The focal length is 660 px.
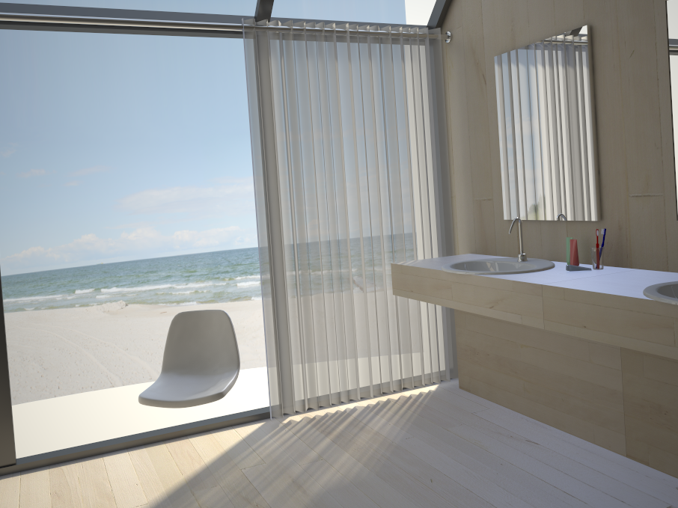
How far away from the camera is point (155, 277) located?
43.6 feet

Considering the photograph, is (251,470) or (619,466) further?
(251,470)

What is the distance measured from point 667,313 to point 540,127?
138cm

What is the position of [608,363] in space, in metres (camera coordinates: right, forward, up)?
(1.14, 2.84, -0.47)

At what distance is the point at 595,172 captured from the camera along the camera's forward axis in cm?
292

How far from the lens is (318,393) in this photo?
3654 mm

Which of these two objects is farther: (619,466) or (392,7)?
(392,7)

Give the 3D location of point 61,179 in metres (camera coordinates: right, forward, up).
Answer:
(-5.27, 12.58, 1.43)

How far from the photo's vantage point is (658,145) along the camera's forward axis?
2.63 metres

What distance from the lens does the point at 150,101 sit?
42.7 ft

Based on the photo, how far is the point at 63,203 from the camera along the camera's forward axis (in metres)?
12.6

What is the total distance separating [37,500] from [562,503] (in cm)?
209

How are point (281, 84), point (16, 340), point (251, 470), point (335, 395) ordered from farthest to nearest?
point (16, 340), point (335, 395), point (281, 84), point (251, 470)

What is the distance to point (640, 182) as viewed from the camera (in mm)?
2734

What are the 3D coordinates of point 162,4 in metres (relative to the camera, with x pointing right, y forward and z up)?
(-3.52, 12.93, 4.97)

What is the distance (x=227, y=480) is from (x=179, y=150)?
11.1 m

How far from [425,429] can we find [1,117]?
11489mm

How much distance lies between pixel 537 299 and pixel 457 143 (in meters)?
1.52

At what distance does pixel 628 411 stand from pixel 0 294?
2.79m

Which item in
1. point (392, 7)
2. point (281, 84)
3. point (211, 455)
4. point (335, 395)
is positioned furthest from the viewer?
point (392, 7)

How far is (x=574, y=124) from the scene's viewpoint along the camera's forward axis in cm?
300

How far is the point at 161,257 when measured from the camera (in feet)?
43.6

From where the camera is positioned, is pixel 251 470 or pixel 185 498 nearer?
pixel 185 498
